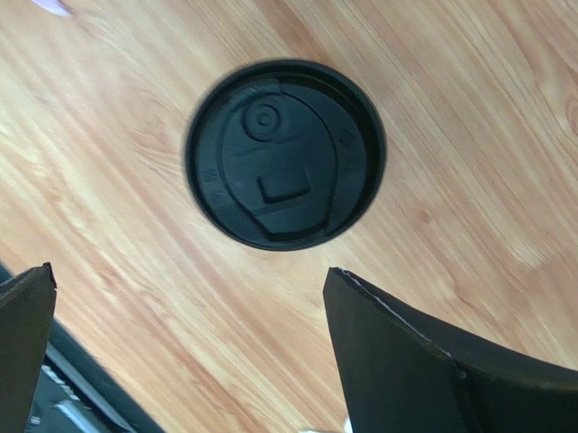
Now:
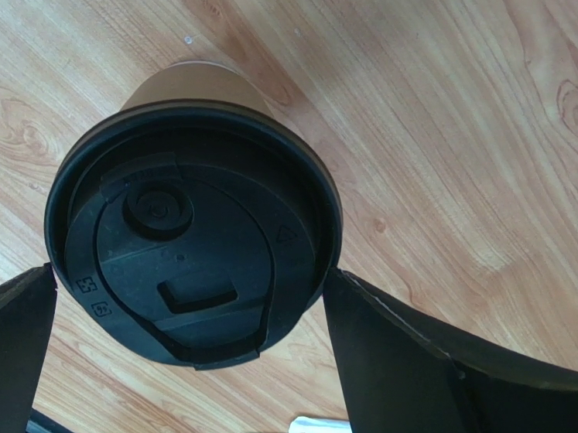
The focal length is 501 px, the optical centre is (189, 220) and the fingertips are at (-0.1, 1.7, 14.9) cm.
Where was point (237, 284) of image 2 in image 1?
[311, 179]
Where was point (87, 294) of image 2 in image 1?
[209, 183]
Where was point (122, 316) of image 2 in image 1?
[231, 202]
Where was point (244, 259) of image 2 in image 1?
[317, 157]
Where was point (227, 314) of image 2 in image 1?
[302, 205]
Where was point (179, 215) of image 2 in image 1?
[277, 124]
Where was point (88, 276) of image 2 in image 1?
[212, 168]
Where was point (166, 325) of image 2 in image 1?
[260, 213]
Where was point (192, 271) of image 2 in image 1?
[281, 168]
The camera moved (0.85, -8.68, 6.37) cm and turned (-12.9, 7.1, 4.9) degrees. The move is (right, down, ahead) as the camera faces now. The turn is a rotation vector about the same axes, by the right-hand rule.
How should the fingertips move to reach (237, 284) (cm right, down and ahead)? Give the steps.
Same point in image 1: (311, 179)
Lens distortion: small
Corrected for the turn = (311, 179) rotated by (12.9, -7.1, -4.9) degrees = (242, 55)
Parallax in y = 55 − 284 = -229 px
Pixels from centre = 55 − 220 = -165 px
Depth = (focal length × move down − pixels from centre × move ahead) ÷ parallax = (501 × (-8.68) − (-165) × 6.37) ÷ (-229) = (-4348.68 − (-1051.05)) ÷ (-229) = -3297.63 ÷ (-229) = 14.4 cm
Right of the camera = (x − centre x) × depth ÷ focal length = (237 − 189) × 14.4 ÷ 501 = 1.4 cm
Down from the camera = (y − centre y) × depth ÷ focal length = (284 − 220) × 14.4 ÷ 501 = 1.8 cm
From the fingertips = (right, down, depth) − fingertips = (1.4, 1.8, 14.4) − (-0.1, 1.7, 14.9) = (1.5, 0.1, -0.5) cm
Is that point where the fingertips would close? yes
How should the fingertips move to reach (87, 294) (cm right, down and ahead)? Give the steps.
Same point in image 1: (209, 183)
Lens distortion: small
Corrected for the turn = (209, 183) rotated by (12.9, -7.1, -4.9) degrees = (138, 66)
Parallax in y = 66 − 294 = -228 px
Pixels from centre = 66 − 220 = -154 px
Depth = (focal length × move down − pixels from centre × move ahead) ÷ parallax = (501 × (-8.68) − (-154) × 6.37) ÷ (-228) = (-4348.68 − (-980.98)) ÷ (-228) = -3367.7 ÷ (-228) = 14.8 cm
Right of the camera = (x − centre x) × depth ÷ focal length = (87 − 189) × 14.8 ÷ 501 = -3.0 cm
Down from the camera = (y − centre y) × depth ÷ focal length = (294 − 220) × 14.8 ÷ 501 = 2.2 cm
From the fingertips = (right, down, depth) − fingertips = (-3.0, 2.2, 14.8) − (-0.1, 1.7, 14.9) = (-2.9, 0.5, -0.1) cm
Is that point where the fingertips would close? maybe
